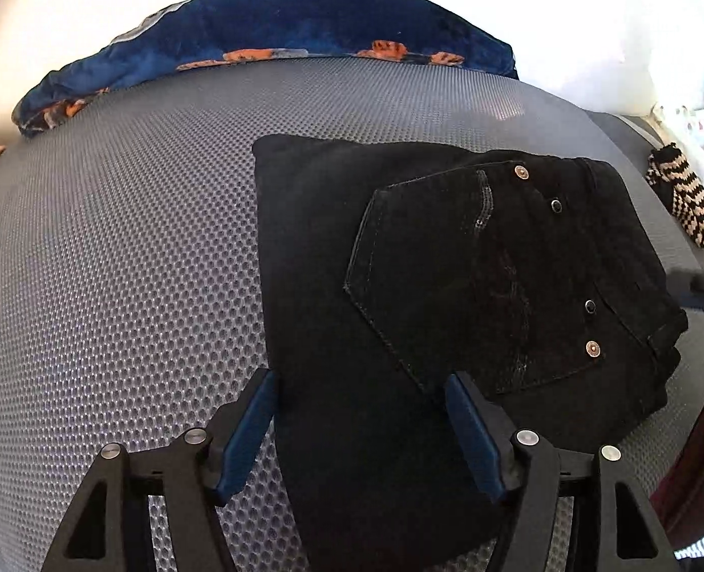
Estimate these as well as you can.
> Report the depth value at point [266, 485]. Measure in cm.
11.5
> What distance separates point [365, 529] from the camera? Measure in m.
0.097
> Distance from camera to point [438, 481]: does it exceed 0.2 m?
nope
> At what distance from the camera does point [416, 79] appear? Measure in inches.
13.5
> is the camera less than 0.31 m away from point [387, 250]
yep
